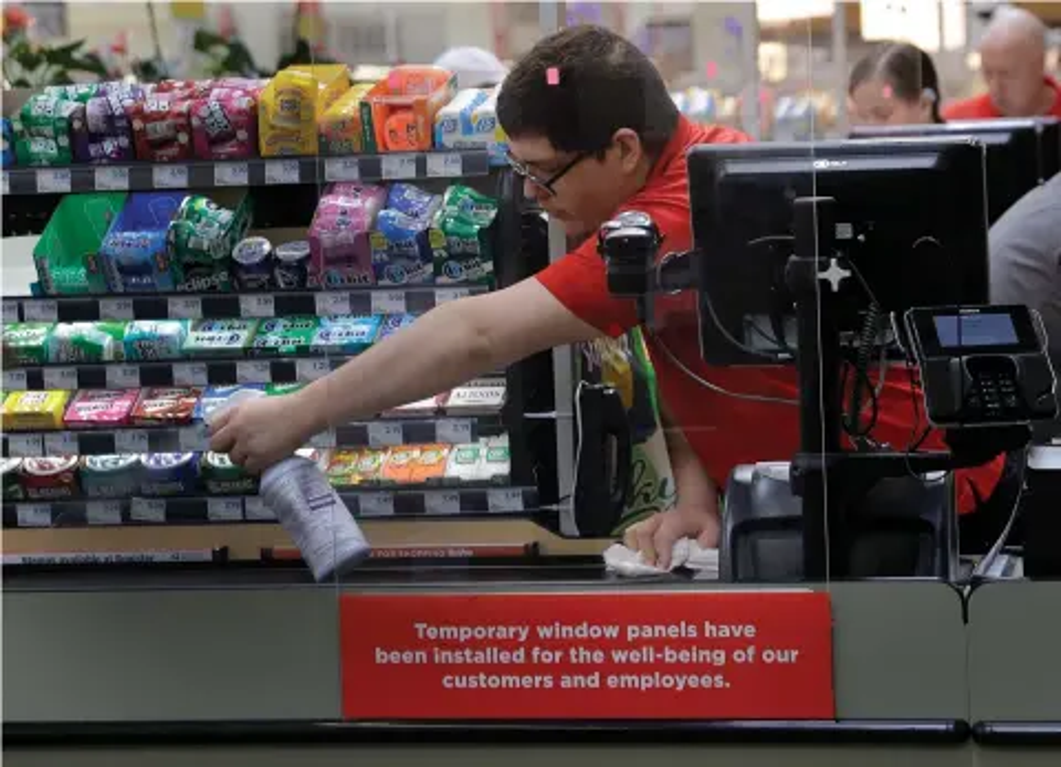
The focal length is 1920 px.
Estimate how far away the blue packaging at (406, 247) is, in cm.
366.6
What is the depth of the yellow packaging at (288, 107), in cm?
377.3
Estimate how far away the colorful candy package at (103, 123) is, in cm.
394.3
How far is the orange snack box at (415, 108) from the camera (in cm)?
365.4
